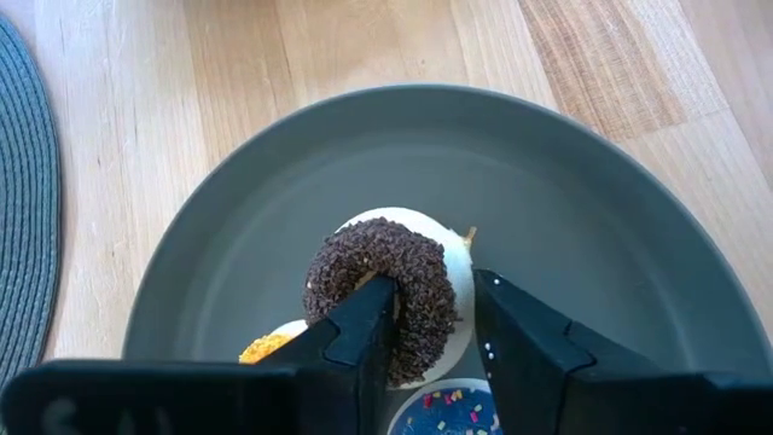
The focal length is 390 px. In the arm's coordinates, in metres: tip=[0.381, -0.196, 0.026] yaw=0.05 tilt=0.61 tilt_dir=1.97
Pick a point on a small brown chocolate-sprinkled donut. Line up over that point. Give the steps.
Small brown chocolate-sprinkled donut: at (425, 289)
Going straight down, the gripper lands at: (426, 288)
Gap right in the image ≈ 0.000 m
Gap up in the image ≈ 0.000 m
Image right, in the arm's axes = (cos(yaw), sin(yaw)) = (cos(0.05), sin(0.05)) = (0.999, 0.050)
Image up, in the arm's axes = (-sin(yaw), cos(yaw)) = (-0.050, 0.999)
Move = gap right × image right + gap up × image up = 0.000 × (0.999, 0.050) + 0.000 × (-0.050, 0.999) = (0.000, 0.000) m
Target = tip + move = (0.381, -0.196) + (0.000, 0.000) = (0.381, -0.196) m
Distance to move = √(0.000² + 0.000²) = 0.000 m
Lined up already (within 0.02 m)? 0.000 < 0.02, so yes
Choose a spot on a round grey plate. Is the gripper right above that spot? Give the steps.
Round grey plate: at (580, 218)
Going straight down, the gripper lands at: (426, 288)
Gap right in the image ≈ 0.050 m
Gap up in the image ≈ 0.027 m
Image right, in the arm's axes = (cos(yaw), sin(yaw)) = (cos(0.05), sin(0.05)) = (0.999, 0.050)
Image up, in the arm's axes = (-sin(yaw), cos(yaw)) = (-0.050, 0.999)
Move = gap right × image right + gap up × image up = 0.050 × (0.999, 0.050) + 0.027 × (-0.050, 0.999) = (0.049, 0.029) m
Target = tip + move = (0.381, -0.196) + (0.049, 0.029) = (0.430, -0.167) m
Distance to move = √(0.049² + 0.029²) = 0.057 m
Lined up (within 0.02 m)? 0.057 ≥ 0.02, so no
